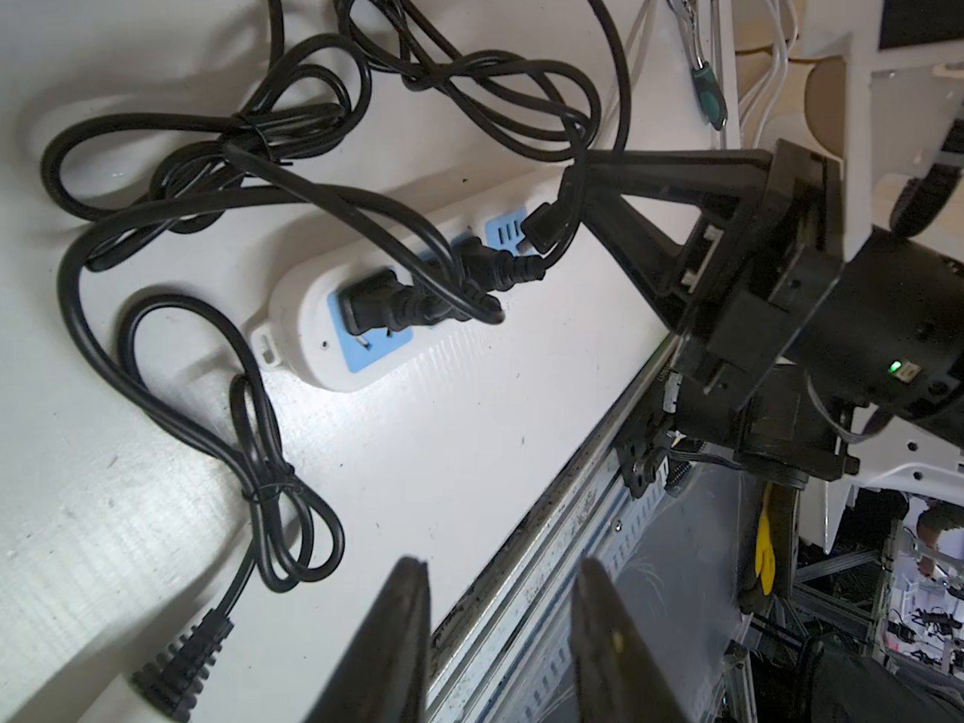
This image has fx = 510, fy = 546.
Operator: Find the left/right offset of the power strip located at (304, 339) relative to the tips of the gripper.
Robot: left 7.3 cm
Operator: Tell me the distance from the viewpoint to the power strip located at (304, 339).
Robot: 18.9 cm
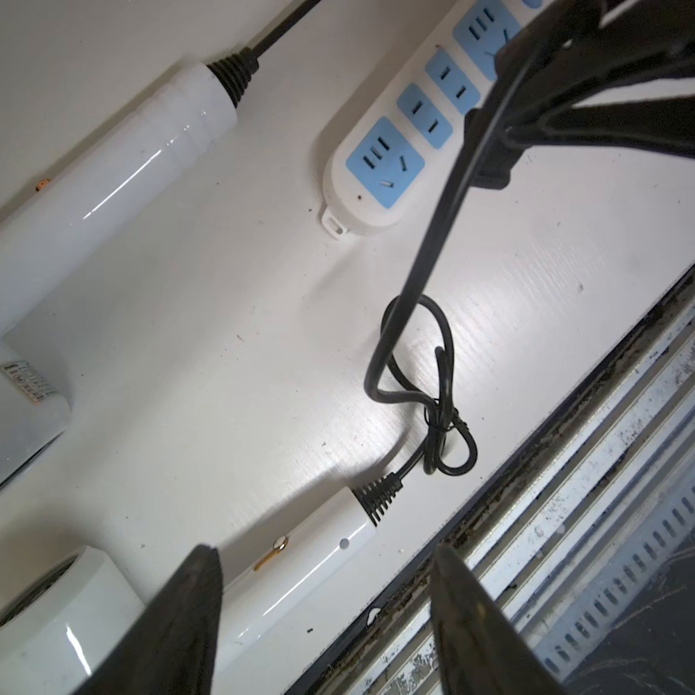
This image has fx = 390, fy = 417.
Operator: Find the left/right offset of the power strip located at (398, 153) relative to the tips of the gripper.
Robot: right 4.0 cm
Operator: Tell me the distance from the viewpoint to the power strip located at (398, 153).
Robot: 21.0 cm
